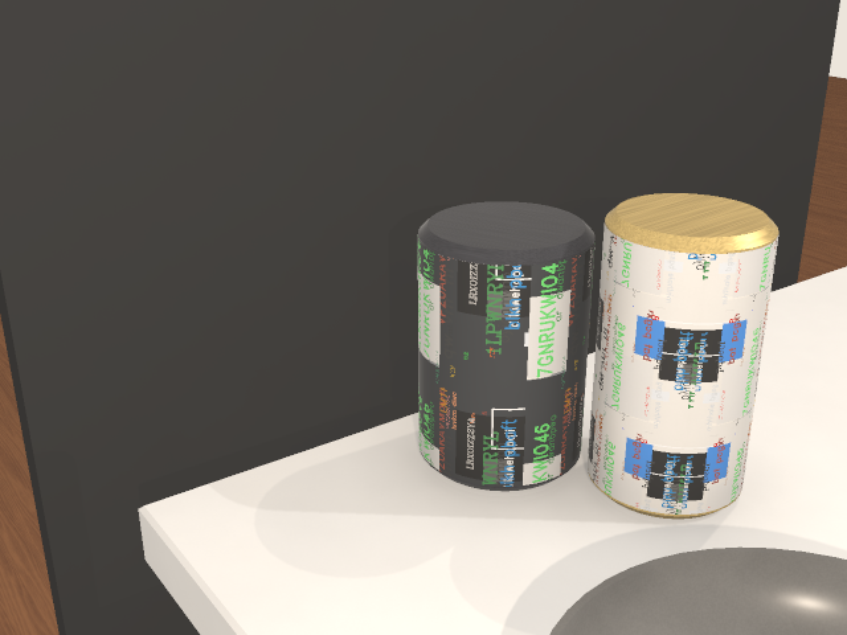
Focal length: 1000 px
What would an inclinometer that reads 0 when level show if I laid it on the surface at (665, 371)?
90°
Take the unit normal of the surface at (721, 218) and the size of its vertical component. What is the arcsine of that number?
90°
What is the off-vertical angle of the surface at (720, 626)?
46°
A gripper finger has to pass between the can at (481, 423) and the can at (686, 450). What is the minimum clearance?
4 millimetres
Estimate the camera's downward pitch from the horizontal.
23°
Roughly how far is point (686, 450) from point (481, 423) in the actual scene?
83 millimetres
